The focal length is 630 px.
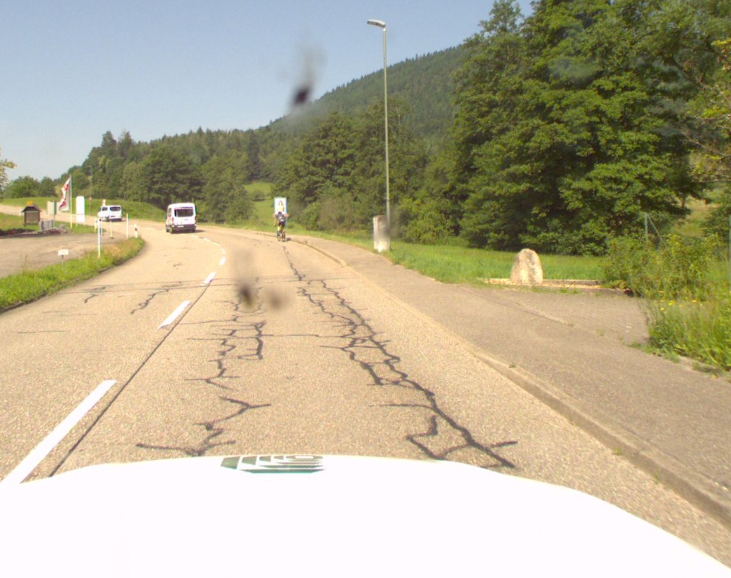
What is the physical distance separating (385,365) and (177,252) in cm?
2281

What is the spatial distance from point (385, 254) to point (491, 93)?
3896 cm

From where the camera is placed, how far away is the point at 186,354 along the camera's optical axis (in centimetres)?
691

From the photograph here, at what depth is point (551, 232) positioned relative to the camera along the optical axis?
1763 inches

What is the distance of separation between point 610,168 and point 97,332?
3824 centimetres

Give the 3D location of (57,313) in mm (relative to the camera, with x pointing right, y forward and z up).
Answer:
(-5557, 10651, -460)

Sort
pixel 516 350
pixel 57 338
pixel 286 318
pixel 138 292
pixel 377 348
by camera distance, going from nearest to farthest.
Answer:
pixel 516 350 < pixel 377 348 < pixel 57 338 < pixel 286 318 < pixel 138 292

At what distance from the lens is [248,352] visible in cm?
708

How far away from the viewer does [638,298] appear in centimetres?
714

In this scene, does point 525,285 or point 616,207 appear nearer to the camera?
point 525,285

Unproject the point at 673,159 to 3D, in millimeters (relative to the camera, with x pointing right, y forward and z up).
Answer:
(18893, 42386, 8266)

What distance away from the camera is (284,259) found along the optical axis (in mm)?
20592

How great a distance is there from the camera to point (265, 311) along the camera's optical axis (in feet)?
32.6

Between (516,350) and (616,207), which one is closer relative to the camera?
(516,350)

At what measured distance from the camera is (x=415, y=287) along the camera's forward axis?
1229cm

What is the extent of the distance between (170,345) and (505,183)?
39.1 m

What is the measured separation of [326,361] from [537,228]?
41497 millimetres

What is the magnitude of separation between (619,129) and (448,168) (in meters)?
19.7

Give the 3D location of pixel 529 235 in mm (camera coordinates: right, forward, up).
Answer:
(10989, 45785, 3829)

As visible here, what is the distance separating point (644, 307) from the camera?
23.5ft

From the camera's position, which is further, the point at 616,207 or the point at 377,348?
the point at 616,207

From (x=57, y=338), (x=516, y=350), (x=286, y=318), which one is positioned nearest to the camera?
(x=516, y=350)

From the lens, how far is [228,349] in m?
7.10
